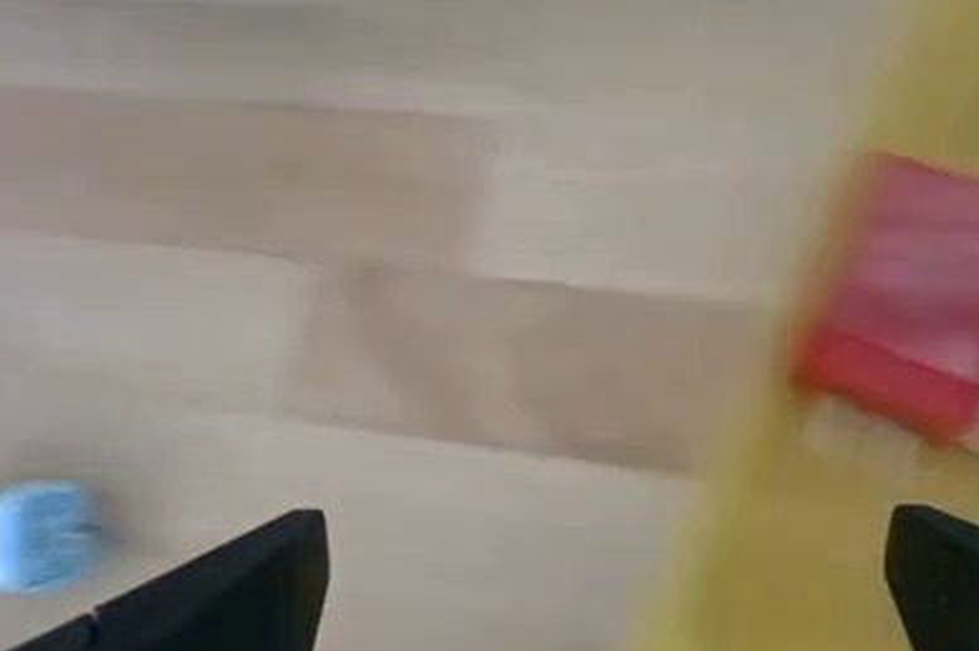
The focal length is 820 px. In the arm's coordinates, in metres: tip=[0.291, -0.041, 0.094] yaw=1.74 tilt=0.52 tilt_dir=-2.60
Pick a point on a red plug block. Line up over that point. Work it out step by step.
Red plug block: at (912, 346)
Going straight down, the gripper lands at: (669, 529)
Gap right in the picture ≈ 0.056 m
Gap up in the picture ≈ 0.041 m
Picture right, in the arm's axes = (cos(yaw), sin(yaw)) = (cos(1.74), sin(1.74)) = (-0.168, 0.986)
Picture up, in the arm's axes = (-sin(yaw), cos(yaw)) = (-0.986, -0.168)
Move = gap right × picture right + gap up × picture up = 0.056 × (-0.168, 0.986) + 0.041 × (-0.986, -0.168) = (-0.050, 0.048) m
Goal = tip + move = (0.291, -0.041) + (-0.050, 0.048) = (0.241, 0.007) m
Length of the move = √((-0.050)² + 0.048²) = 0.069 m
Lined up already (within 0.02 m)? 0.069 ≥ 0.02, so no
